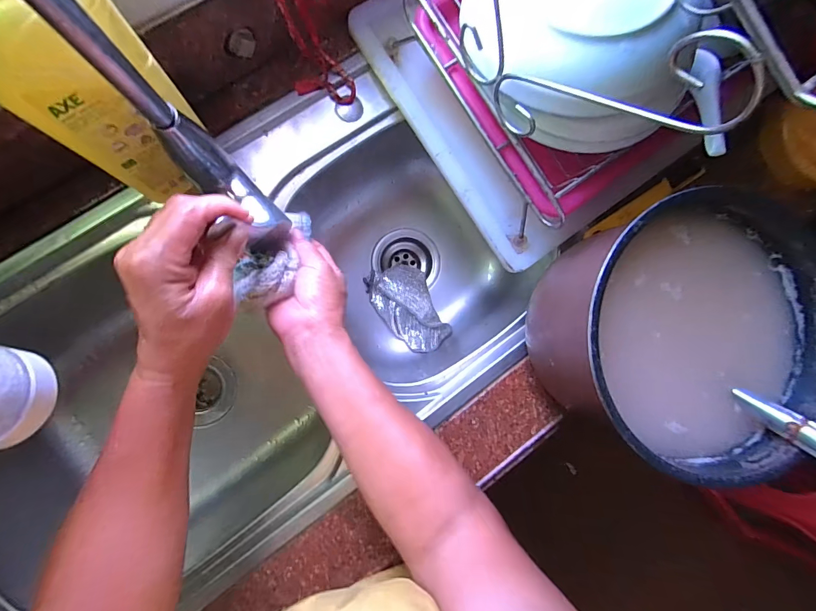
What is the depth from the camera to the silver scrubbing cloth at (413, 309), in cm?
57.6
